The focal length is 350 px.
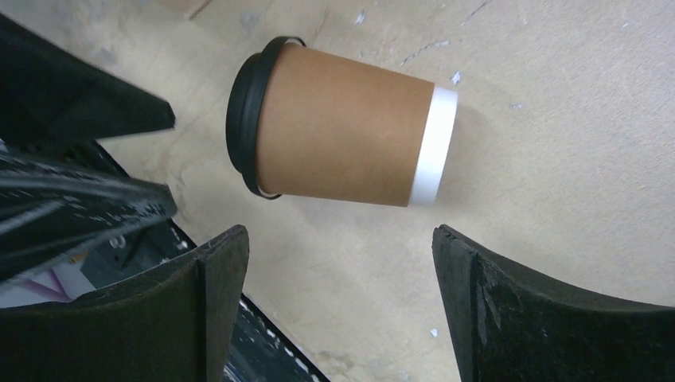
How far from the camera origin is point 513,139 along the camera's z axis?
0.643 feet

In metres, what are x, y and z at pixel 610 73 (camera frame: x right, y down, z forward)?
(0.136, -0.063, 0.174)

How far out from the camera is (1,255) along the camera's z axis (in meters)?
0.119

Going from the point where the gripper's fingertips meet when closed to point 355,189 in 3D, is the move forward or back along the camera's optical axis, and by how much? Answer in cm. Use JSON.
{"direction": "forward", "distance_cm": 2.0}

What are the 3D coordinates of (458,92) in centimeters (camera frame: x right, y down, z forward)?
(6.7, -6.1, 20.2)

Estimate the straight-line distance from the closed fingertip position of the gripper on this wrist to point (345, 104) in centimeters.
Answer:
5.7

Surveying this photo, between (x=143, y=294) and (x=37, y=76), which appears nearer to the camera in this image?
(x=143, y=294)

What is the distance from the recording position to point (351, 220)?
0.800ft

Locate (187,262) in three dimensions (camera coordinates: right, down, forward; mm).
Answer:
(-45, 19, 100)

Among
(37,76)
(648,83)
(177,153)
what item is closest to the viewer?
(37,76)

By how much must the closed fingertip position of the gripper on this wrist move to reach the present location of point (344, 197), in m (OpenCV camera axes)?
(0.002, -0.015, 0.028)

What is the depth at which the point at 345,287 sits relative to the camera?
256 millimetres

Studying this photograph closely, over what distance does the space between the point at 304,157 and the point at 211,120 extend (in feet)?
0.484

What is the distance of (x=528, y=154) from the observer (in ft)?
0.638

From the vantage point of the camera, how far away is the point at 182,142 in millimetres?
290

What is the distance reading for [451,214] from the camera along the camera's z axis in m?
0.217

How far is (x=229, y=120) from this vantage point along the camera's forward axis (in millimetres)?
164

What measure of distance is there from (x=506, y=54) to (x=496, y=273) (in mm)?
149

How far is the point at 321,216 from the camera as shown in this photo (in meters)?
0.252

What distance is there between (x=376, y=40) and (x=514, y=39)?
0.258 feet

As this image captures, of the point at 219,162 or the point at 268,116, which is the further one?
the point at 219,162

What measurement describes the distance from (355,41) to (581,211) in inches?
6.56

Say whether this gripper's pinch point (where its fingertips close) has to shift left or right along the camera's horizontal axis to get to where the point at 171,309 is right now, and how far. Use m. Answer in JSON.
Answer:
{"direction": "left", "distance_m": 0.040}

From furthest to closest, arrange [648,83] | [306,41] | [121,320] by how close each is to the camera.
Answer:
[306,41] → [648,83] → [121,320]

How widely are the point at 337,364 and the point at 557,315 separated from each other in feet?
0.787

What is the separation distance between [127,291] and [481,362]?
9.4 centimetres

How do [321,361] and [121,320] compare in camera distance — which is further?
[321,361]
